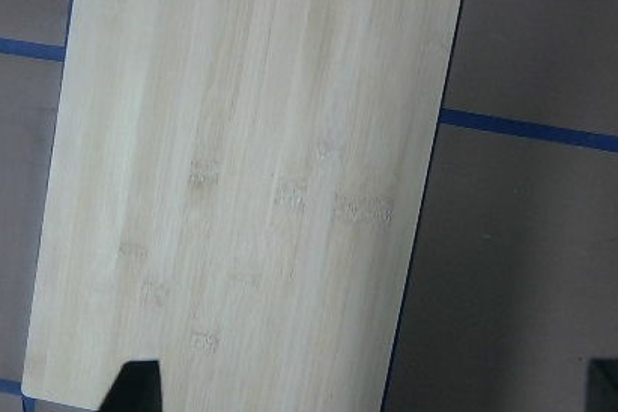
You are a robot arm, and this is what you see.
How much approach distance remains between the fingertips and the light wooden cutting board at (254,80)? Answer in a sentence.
To be level with the light wooden cutting board at (254,80), the gripper must still advance 29.7 cm.

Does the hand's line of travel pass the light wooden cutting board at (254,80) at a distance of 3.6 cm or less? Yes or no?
no

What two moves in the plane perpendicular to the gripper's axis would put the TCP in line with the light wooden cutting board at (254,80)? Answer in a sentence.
The sideways and vertical offset from the gripper's axis to the light wooden cutting board at (254,80) is 5.3 cm left and 5.5 cm up.

